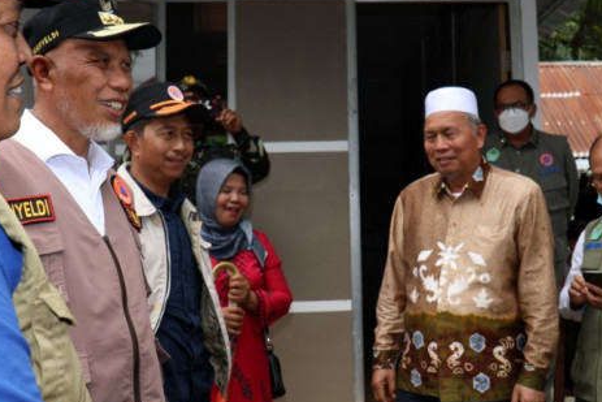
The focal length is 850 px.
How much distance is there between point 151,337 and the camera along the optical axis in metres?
2.49

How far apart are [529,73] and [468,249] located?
282 cm

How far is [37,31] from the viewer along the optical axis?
2720 millimetres

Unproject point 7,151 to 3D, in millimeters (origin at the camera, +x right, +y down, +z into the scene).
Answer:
(-766, -131, 2290)

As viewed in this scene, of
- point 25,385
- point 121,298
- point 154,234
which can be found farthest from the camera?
point 154,234

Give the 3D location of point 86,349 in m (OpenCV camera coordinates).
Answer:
(-0.55, 0.38, 2.26)

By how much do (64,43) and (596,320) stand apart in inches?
102

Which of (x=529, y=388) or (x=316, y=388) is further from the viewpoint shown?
(x=316, y=388)

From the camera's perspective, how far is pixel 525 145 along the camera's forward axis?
5805 mm

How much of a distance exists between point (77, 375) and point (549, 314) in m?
2.70

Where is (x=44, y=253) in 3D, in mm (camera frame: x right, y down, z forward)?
(-631, 127, 2169)

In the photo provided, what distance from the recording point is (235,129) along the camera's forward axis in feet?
18.0

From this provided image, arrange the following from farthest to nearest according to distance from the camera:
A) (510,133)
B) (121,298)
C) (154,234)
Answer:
(510,133) → (154,234) → (121,298)

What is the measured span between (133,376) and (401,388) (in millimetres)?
1828

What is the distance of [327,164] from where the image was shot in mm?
6141

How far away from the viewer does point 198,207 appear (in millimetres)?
4577

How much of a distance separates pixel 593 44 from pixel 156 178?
18.9 metres

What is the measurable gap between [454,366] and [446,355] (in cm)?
5

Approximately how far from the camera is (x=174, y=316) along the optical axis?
3.28m

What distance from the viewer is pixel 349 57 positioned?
6.20 meters

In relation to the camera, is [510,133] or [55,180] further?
[510,133]

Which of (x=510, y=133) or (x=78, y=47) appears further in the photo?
(x=510, y=133)

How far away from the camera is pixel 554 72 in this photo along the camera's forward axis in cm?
2061
